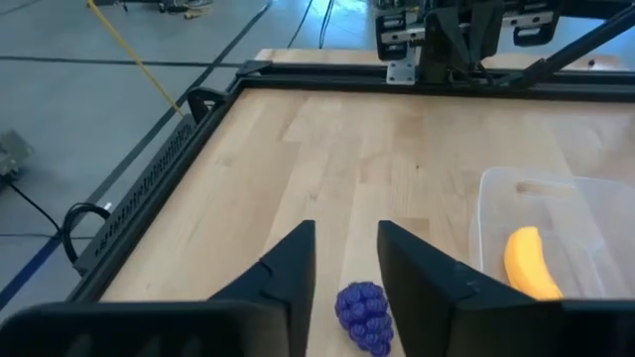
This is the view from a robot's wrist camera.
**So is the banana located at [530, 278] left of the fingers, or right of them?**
Right.

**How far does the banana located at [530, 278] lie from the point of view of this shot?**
29.4 cm.

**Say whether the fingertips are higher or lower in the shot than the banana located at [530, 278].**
Higher.

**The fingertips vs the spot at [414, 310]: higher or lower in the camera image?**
Higher.

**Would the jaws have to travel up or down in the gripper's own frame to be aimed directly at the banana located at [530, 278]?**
Down.

